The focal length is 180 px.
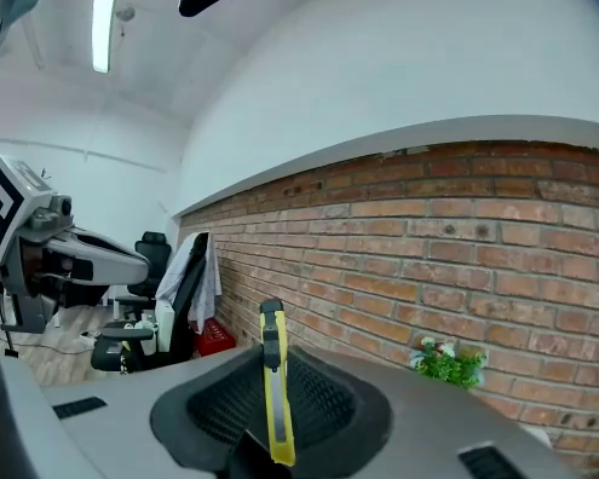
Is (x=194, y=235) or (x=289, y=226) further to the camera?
(x=194, y=235)

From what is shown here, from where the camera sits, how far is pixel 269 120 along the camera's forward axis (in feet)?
2.760

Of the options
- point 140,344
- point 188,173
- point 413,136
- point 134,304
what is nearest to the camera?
point 413,136

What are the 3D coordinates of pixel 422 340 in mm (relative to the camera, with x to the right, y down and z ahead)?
(334, 257, 401)

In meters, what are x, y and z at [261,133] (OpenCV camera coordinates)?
(-0.181, -0.550, 0.864)

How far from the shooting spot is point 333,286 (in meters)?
0.631

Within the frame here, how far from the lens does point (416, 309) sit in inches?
17.58

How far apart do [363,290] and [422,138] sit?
0.477 meters

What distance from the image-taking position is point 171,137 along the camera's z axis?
242.2 centimetres

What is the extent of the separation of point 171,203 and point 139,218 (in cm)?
54.1

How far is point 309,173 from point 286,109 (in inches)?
12.78

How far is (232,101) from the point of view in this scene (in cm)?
134.2

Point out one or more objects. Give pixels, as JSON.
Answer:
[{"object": "yellow utility knife", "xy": [271, 385]}]

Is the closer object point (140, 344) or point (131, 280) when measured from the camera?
point (131, 280)

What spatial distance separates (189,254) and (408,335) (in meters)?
1.097

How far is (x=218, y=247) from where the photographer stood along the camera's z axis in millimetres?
1308

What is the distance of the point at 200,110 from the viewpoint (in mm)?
2446

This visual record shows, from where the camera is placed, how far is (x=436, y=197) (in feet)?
1.530
